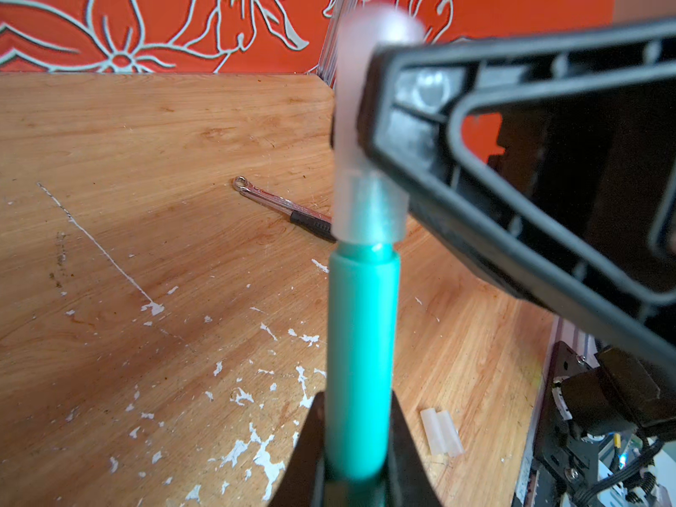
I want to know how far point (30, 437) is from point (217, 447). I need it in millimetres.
113 millimetres
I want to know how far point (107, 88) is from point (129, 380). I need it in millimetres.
390 millimetres
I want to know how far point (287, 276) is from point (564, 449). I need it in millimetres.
367 millimetres
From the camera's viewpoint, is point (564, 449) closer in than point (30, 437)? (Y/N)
N
